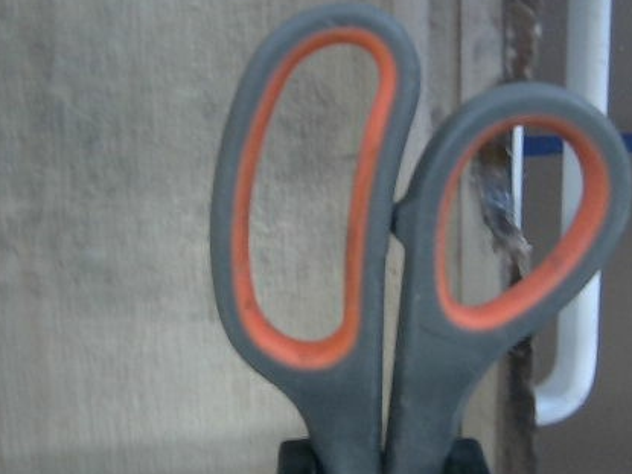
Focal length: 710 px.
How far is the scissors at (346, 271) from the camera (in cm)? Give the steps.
Real span ≈ 6.5 cm
Edges: (214, 193), (495, 360)
Span in pixels = √((495 - 214)² + (360 - 193)²) = 327 px
Distance from the camera = focal length × real span / span in pixels = 710 × 6.5 / 327 = 14.1 cm
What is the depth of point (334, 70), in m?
0.237
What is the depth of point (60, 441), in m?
0.238
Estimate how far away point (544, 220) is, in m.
0.359
